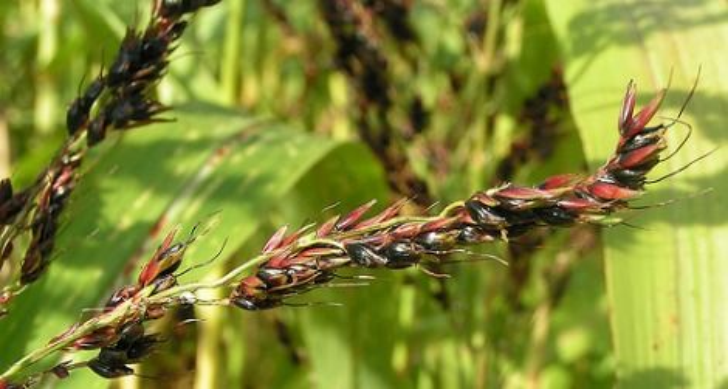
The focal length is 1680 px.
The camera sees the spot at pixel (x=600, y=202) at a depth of 175 millimetres.
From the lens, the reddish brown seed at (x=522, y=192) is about 178 millimetres away.
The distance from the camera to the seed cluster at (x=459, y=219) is 179 millimetres.
